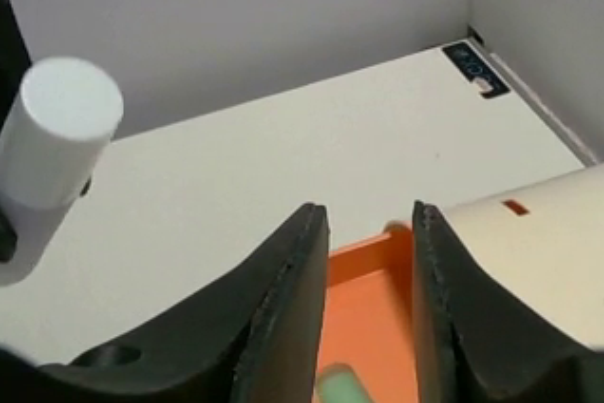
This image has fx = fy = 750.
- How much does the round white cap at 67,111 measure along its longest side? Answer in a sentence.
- The span of the round white cap at 67,111 along its longest direction is 2.0 inches.
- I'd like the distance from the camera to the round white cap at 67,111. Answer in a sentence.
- Looking through the camera, the round white cap at 67,111 is about 8.8 inches away.
